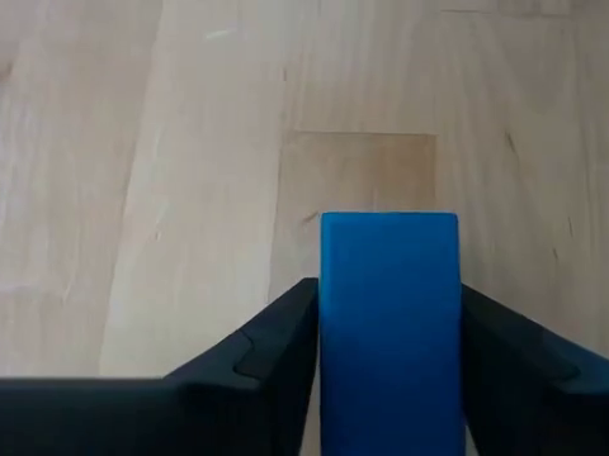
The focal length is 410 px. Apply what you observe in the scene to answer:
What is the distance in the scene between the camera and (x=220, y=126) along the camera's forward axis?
0.12 meters

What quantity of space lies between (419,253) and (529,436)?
0.04 m

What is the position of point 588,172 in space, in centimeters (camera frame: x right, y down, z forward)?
(8.0, -1.6, 10.8)

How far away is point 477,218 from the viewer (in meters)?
0.11

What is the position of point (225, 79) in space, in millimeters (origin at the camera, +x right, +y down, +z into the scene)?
(-24, -45, 127)

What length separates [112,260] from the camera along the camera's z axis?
11.9cm

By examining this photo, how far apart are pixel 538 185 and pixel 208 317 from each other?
0.320ft

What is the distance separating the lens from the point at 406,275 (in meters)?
0.08

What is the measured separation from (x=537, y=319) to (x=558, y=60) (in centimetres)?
7.8

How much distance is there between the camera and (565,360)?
60 mm

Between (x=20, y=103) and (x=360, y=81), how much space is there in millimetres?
104

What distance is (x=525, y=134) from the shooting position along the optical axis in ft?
0.37

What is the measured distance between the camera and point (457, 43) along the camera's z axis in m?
0.12

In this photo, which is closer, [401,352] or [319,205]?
[401,352]

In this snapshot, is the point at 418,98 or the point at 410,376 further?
the point at 418,98

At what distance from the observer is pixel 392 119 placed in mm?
118

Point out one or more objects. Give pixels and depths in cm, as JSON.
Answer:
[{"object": "dark blue block", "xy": [391, 322], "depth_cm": 7.9}]
